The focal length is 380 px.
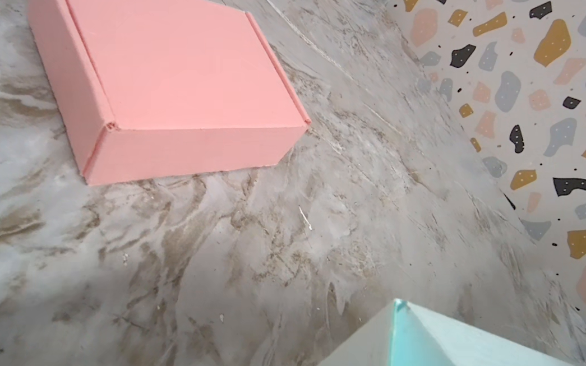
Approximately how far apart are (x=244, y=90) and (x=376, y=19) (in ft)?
1.669

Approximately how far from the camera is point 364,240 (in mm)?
325

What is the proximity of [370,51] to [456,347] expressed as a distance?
20.11 inches

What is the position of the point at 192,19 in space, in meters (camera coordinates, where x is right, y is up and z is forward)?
(-0.065, 0.096, 0.239)

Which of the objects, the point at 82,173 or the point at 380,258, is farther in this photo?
the point at 380,258

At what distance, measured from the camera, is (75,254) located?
15.9 centimetres

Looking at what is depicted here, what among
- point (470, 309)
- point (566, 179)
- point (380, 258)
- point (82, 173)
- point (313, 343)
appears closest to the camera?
point (82, 173)

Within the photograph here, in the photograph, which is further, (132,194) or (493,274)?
(493,274)

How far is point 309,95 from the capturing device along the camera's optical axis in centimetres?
38.8

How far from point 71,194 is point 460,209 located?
1.484ft

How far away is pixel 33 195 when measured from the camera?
0.159 metres

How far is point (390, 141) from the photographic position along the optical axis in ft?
1.522

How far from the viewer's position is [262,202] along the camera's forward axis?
26.3 centimetres

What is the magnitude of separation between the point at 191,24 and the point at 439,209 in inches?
13.38

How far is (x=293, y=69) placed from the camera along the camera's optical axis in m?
0.393

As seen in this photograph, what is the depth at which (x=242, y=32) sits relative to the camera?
0.902 feet

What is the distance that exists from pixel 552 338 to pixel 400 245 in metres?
0.273

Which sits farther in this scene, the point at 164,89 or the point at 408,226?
the point at 408,226

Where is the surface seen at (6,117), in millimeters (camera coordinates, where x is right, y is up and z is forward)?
(-140, 30, 168)

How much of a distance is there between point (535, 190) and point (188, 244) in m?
0.672

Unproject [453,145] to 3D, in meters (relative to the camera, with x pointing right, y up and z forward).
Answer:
(0.232, 0.049, 0.612)

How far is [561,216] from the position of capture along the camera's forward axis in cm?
68.2

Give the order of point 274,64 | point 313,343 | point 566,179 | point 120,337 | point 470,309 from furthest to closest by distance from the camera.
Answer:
point 566,179
point 470,309
point 274,64
point 313,343
point 120,337
